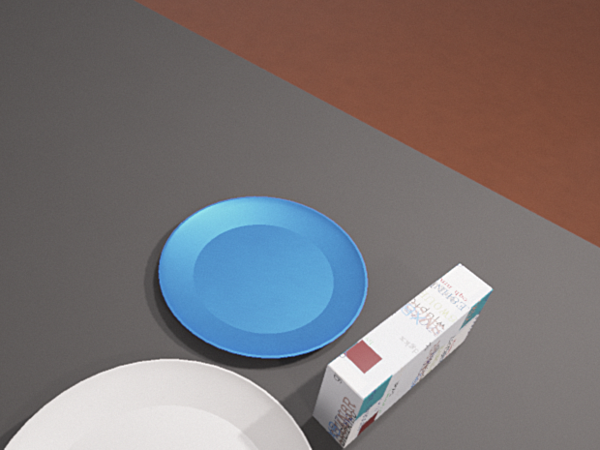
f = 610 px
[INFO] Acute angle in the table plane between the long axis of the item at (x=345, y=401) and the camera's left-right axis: 43 deg
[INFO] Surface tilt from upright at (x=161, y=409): 88 deg
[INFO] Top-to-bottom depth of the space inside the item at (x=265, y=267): 10 millimeters
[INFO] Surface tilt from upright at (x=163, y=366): 45 deg
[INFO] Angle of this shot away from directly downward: 45 deg
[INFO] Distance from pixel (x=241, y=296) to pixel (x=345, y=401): 157 millimeters
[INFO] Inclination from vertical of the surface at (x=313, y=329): 74 deg
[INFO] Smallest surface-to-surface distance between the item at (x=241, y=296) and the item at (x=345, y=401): 35 millimeters
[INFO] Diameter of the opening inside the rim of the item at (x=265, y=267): 187 millimeters
